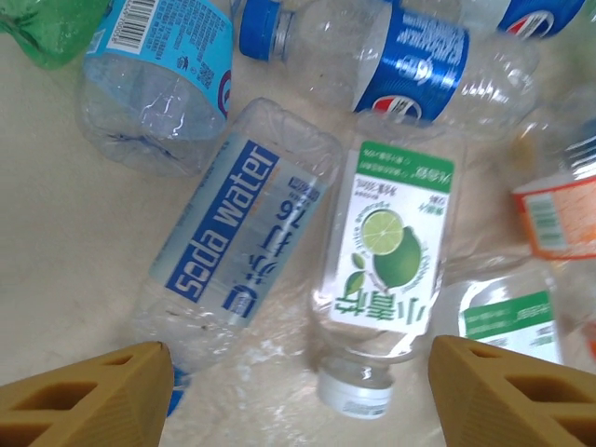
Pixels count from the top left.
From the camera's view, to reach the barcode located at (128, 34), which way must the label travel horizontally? left
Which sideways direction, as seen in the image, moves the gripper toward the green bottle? left
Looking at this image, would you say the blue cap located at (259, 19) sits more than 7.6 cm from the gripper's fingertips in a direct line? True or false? true
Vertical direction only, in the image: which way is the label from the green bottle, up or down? down
